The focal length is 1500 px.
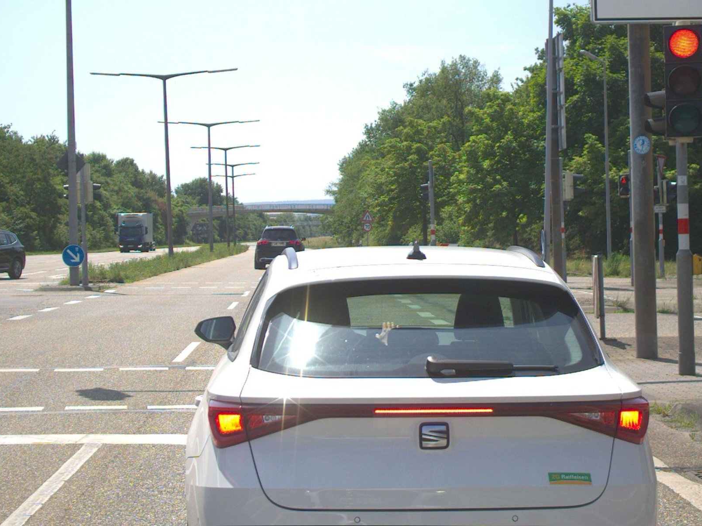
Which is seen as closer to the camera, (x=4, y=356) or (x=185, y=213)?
(x=4, y=356)

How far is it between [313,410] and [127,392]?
9609 millimetres

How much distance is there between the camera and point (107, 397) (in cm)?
1373

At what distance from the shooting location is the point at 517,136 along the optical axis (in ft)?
212

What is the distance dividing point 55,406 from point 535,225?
51.9 m

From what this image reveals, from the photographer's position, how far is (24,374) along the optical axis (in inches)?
624

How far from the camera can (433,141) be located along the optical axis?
73140mm

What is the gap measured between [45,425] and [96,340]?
30.0 feet

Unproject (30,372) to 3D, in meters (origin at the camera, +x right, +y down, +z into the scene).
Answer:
(-3.45, 1.18, 16.17)

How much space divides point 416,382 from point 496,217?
60484 millimetres

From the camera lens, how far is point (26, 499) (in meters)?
8.45

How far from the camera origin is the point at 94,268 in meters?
45.3

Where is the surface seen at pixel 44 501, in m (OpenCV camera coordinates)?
(-1.73, 1.34, 8.46)

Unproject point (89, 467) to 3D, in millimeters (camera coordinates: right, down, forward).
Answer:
(-1685, 1309, 9676)

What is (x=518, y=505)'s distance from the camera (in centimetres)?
474

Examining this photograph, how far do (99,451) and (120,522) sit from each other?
2.46m

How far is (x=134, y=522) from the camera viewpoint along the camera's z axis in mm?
7836

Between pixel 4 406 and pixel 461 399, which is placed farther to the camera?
pixel 4 406

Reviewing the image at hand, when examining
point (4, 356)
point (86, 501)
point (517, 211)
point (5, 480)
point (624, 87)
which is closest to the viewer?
point (86, 501)

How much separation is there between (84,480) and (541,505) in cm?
495

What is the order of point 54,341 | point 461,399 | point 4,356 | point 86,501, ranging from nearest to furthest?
point 461,399, point 86,501, point 4,356, point 54,341

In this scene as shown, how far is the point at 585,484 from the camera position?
15.7ft

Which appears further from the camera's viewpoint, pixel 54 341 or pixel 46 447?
pixel 54 341
